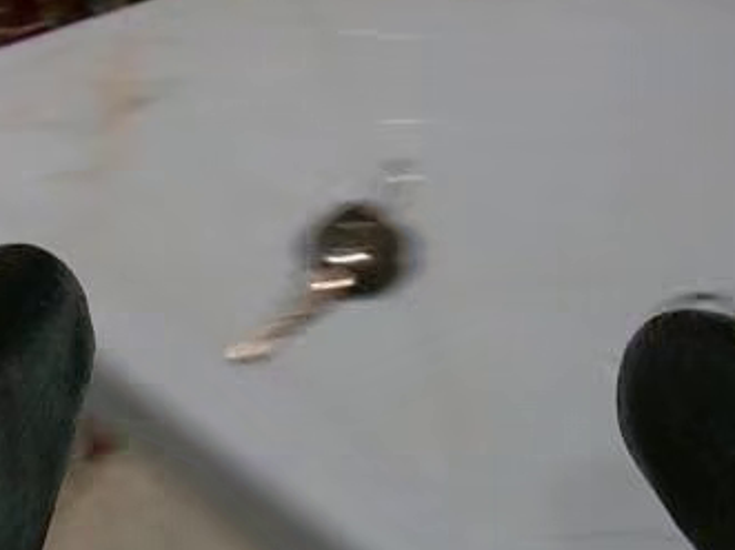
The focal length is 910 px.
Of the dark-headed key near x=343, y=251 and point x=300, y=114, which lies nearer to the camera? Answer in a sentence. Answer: In this photo, of the dark-headed key near x=343, y=251 and point x=300, y=114, the one closer to the camera is the dark-headed key near x=343, y=251.
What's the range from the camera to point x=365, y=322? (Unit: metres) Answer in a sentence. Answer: The z-distance from the camera to point x=365, y=322 is 0.293 metres.
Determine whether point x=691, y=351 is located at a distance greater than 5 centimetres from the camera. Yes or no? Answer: Yes.
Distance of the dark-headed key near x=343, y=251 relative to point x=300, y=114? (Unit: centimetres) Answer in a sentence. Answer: Taking depth into account, point x=300, y=114 and the dark-headed key near x=343, y=251 are 13.2 centimetres apart.
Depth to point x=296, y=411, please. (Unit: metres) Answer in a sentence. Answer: Measured from the camera, point x=296, y=411 is 0.260 metres away.
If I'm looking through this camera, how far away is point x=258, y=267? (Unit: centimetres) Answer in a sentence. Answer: The distance between the lens and point x=258, y=267 is 31.6 centimetres.
